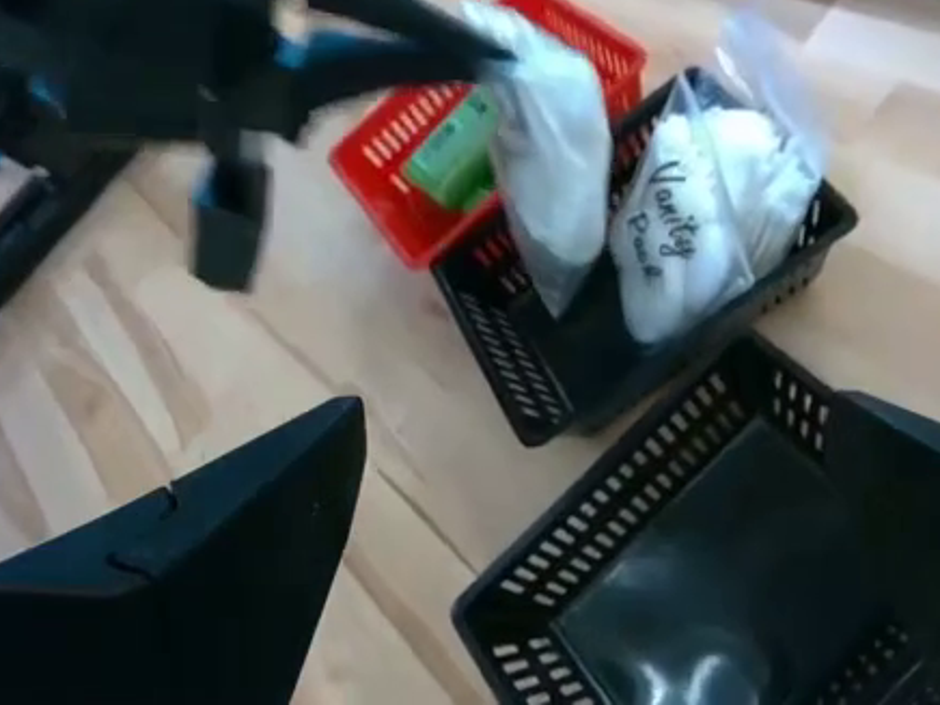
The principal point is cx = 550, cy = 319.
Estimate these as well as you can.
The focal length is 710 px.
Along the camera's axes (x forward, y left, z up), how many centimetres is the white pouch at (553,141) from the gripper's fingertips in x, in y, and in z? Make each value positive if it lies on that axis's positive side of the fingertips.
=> (13.0, 0.8, 7.7)
